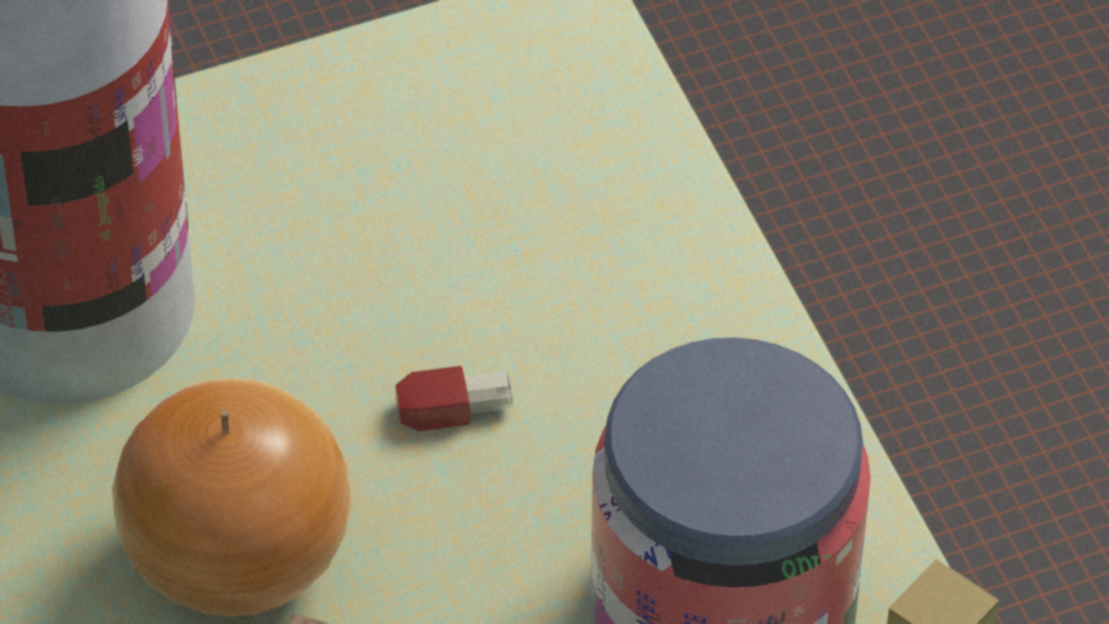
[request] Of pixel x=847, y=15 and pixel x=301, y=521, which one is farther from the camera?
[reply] pixel x=847, y=15
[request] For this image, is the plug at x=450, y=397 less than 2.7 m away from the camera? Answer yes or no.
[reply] Yes.
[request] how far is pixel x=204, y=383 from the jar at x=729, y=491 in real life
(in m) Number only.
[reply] 0.19
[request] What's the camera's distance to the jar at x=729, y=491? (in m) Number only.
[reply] 1.34
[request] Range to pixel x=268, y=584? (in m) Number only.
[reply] 1.39
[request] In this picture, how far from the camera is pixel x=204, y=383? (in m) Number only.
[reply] 1.41
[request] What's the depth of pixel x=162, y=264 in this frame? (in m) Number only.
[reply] 1.46
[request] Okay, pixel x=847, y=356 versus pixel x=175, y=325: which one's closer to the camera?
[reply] pixel x=175, y=325
